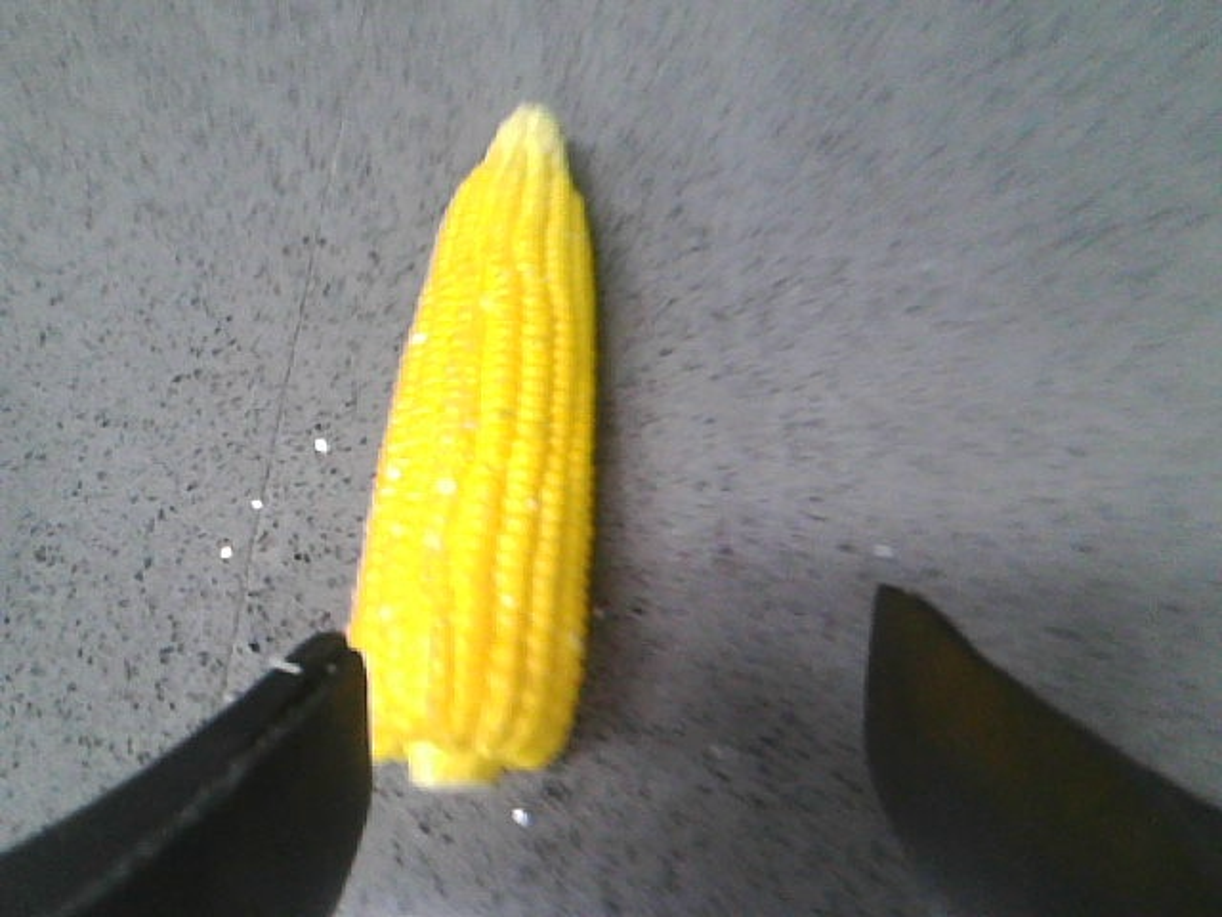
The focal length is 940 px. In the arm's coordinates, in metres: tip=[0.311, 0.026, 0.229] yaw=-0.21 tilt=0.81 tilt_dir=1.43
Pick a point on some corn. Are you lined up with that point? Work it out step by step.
Corn: pixel (468, 602)
Spot straight below the gripper: (669, 787)
Gap right in the picture ≈ -0.036 m
Gap up in the picture ≈ 0.031 m
Picture right, in the arm's axes = (cos(yaw), sin(yaw)) = (cos(-0.21), sin(-0.21)) = (0.978, -0.208)
Picture up, in the arm's axes = (-sin(yaw), cos(yaw)) = (0.208, 0.978)
Move = gap right × picture right + gap up × picture up = -0.036 × (0.978, -0.208) + 0.031 × (0.208, 0.978) = (-0.029, 0.038) m
Goal = tip + move = (0.311, 0.026) + (-0.029, 0.038) = (0.282, 0.064) m
Distance to move = √((-0.029)² + 0.038²) = 0.048 m
Lined up (within 0.02 m)? 0.048 ≥ 0.02, so no
